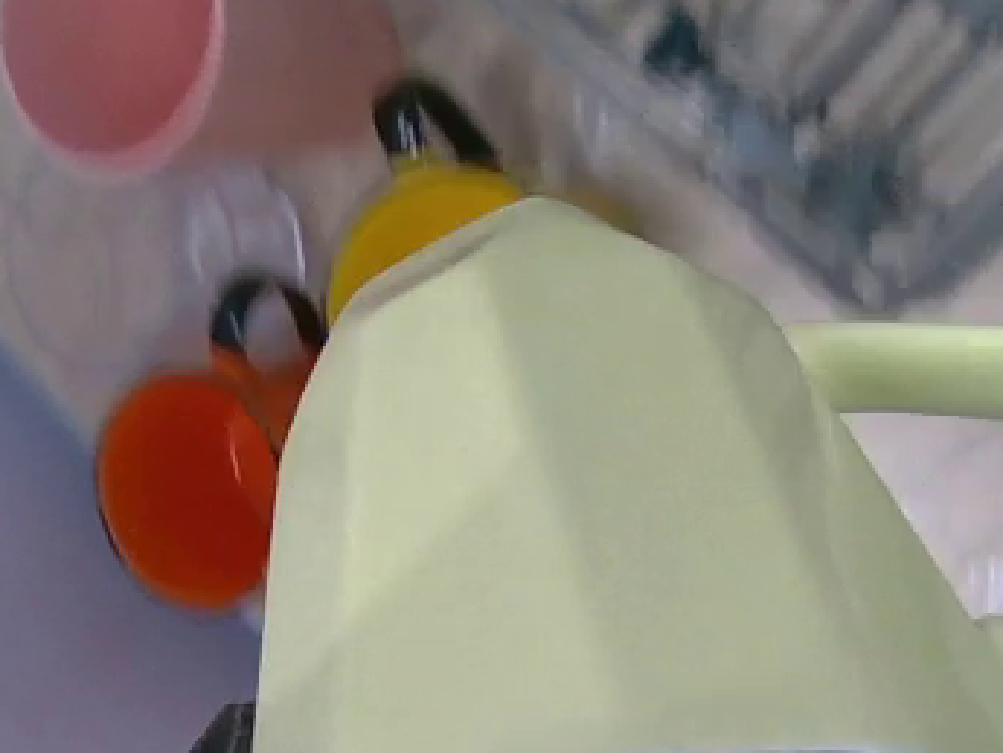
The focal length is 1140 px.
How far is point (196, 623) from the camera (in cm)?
54.2
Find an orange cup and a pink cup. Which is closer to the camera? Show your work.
Orange cup: pixel (193, 443), depth ~ 45.4 cm
Pink cup: pixel (167, 36), depth ~ 39.2 cm
Compare the depths: 39.2 < 45.4
Answer: pink cup
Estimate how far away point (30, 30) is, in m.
0.352
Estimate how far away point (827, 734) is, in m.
0.085
